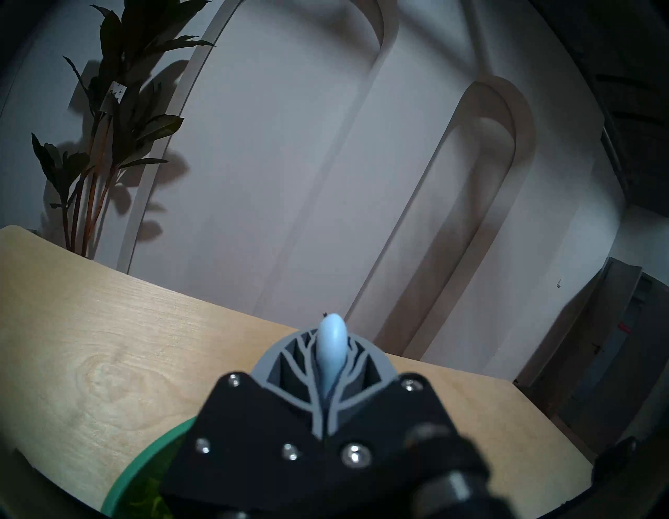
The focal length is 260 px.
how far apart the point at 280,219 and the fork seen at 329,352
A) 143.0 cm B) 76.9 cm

A

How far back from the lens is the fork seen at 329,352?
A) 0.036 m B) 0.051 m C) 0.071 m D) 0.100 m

D

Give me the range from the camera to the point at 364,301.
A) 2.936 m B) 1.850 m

B

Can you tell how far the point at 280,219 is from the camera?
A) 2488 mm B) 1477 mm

B

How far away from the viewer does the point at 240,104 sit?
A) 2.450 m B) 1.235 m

B

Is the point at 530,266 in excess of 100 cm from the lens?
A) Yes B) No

A

